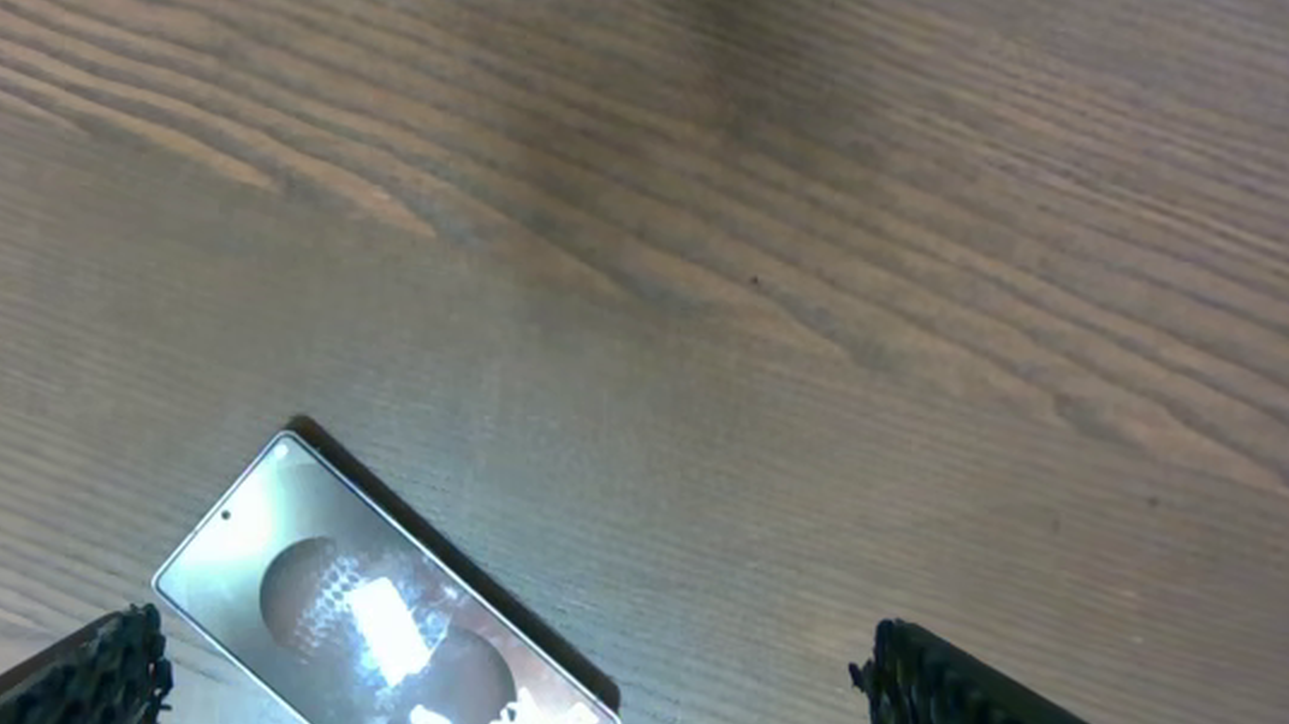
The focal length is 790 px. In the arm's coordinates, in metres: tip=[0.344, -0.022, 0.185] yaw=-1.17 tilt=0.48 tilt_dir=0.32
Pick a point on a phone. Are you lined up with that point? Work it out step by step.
Phone: pixel (299, 578)
Where the gripper would land: (511, 490)
Gap right in the picture ≈ -0.075 m
Gap up in the picture ≈ -0.030 m
Picture right, in the arm's axes = (cos(yaw), sin(yaw)) = (cos(-1.17), sin(-1.17)) = (0.390, -0.921)
Picture up, in the arm's axes = (-sin(yaw), cos(yaw)) = (0.921, 0.390)
Move = gap right × picture right + gap up × picture up = -0.075 × (0.390, -0.921) + (-0.030) × (0.921, 0.390) = (-0.057, 0.057) m
Target = tip + move = (0.344, -0.022) + (-0.057, 0.057) = (0.287, 0.035) m
Distance to move = √((-0.057)² + 0.057²) = 0.081 m
Lined up (within 0.02 m)? 0.081 ≥ 0.02, so no
